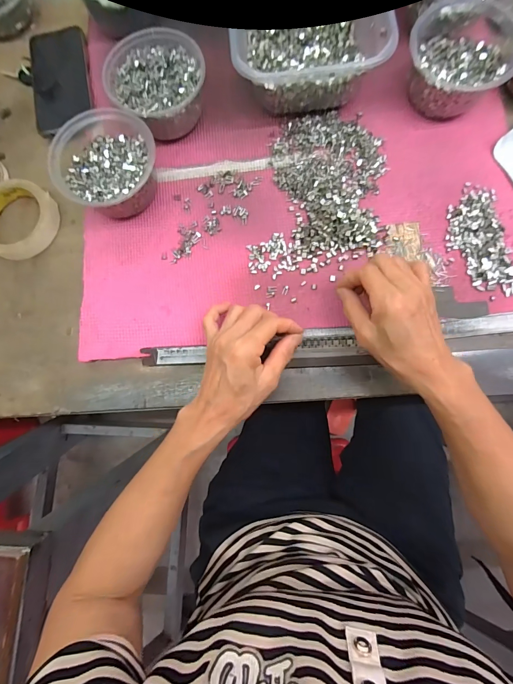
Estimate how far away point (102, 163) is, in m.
0.349
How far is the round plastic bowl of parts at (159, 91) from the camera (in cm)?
39.5
